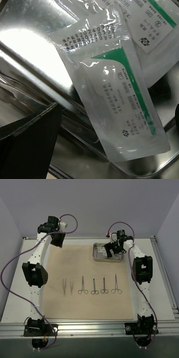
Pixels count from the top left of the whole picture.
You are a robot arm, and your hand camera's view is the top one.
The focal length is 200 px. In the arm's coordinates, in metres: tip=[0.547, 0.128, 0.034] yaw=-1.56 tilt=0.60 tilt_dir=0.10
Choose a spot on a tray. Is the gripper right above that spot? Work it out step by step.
Tray: at (14, 45)
Going straight down, the gripper lands at: (115, 101)
Error right in the picture ≈ -0.083 m
Error up in the picture ≈ 0.043 m
Picture right, in the arm's axes = (cos(yaw), sin(yaw)) = (cos(-1.56), sin(-1.56)) = (0.011, -1.000)
Picture up, in the arm's axes = (-sin(yaw), cos(yaw)) = (1.000, 0.011)
Move = error right * picture right + error up * picture up = -0.083 * (0.011, -1.000) + 0.043 * (1.000, 0.011) = (0.042, 0.083) m
New position = tip + move = (0.547, 0.128) + (0.042, 0.083) = (0.589, 0.211) m
Distance to move = sqrt(0.042^2 + 0.083^2) = 0.093 m
Lined up (within 0.02 m)? 0.093 >= 0.02, so no
